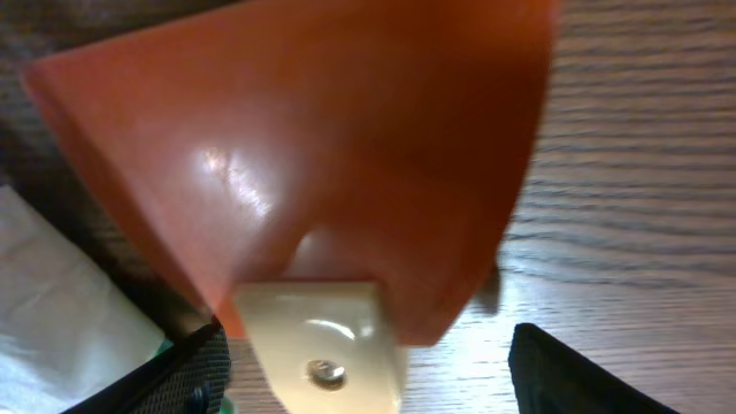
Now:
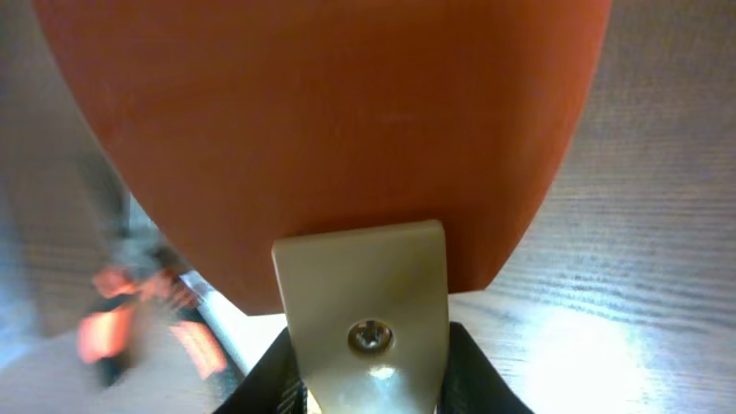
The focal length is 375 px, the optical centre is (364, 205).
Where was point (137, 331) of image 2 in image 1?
out of view
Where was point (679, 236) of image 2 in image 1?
[668, 132]
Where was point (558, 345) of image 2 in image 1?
[485, 329]
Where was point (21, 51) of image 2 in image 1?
out of view
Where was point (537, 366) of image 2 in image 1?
[455, 364]
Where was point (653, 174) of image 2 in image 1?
[643, 16]
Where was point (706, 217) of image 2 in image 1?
[711, 96]
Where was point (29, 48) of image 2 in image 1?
out of view
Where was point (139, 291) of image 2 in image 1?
out of view
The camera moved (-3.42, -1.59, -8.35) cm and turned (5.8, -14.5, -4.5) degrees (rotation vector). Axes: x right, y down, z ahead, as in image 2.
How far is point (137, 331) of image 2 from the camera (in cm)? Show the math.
Same point in image 1: out of view, so can't triangulate
Depth ≈ 24.0 cm
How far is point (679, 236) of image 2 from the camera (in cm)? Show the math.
Same point in image 1: (668, 132)
Lens distortion: small
With the camera's turn undone = (668, 132) rotated by (-5.8, 14.5, 4.5) degrees = (870, 190)
Disparity in x = 870 − 679 = 191 px
Pixels from centre = 870 − 364 = 506 px
Depth = (focal length × move right − pixels from centre × move ahead) ÷ disparity = (375 × (-3.42) − 506 × (-8.35)) ÷ 191 = (-1282.5 − (-4225.1)) ÷ 191 = 2942.6 ÷ 191 = 15.4 cm
